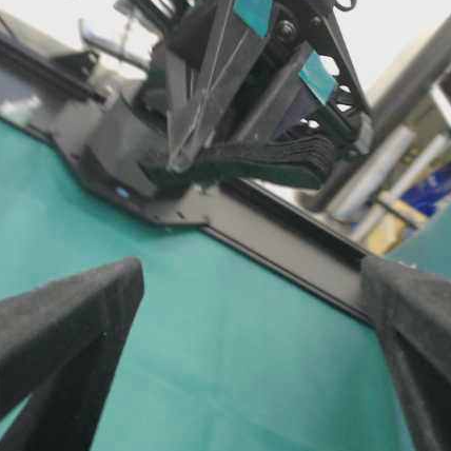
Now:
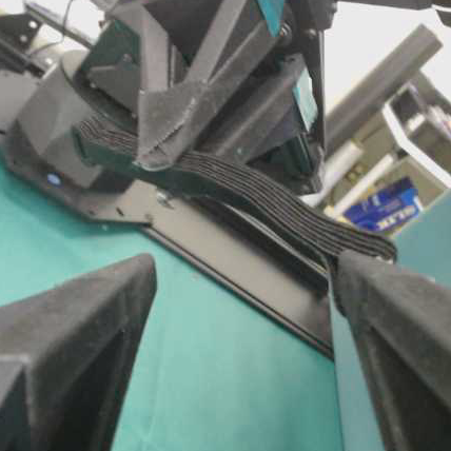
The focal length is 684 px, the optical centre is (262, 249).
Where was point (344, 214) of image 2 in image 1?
[400, 197]
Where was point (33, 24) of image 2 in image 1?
[92, 57]
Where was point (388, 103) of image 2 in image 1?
[436, 84]
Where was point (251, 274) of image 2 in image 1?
[303, 262]
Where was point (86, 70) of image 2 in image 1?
[142, 95]
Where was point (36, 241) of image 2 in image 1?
[112, 247]
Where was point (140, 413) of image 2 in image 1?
[211, 386]
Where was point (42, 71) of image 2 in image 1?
[104, 98]
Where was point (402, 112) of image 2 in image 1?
[450, 91]
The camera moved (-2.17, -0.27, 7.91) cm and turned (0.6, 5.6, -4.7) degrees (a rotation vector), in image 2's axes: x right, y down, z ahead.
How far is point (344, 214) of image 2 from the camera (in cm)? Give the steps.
Match in image 1: (400, 197)
Lens distortion: small
With the camera's turn undone = (400, 197) rotated by (-0.6, -5.6, 4.7) degrees = (335, 214)
Shift in x = 335 - 344 = -9 px, too small to triangulate
Depth ≈ 267.2 cm
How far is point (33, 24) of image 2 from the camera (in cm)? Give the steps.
Match in image 1: (92, 57)
Lens distortion: small
With the camera's turn undone = (92, 57) rotated by (-0.6, -5.6, 4.7) degrees = (36, 43)
Shift in y = 43 - 24 = 19 px
Pixels from centre = 43 - 249 = -206 px
Depth = (focal length · move down - pixels from centre · move ahead) / shift = (684 · (-0.27) - (-206) · 7.91) / 19 = (-184.68 - (-1629.46)) / 19 = 1444.78 / 19 = 76.0 cm
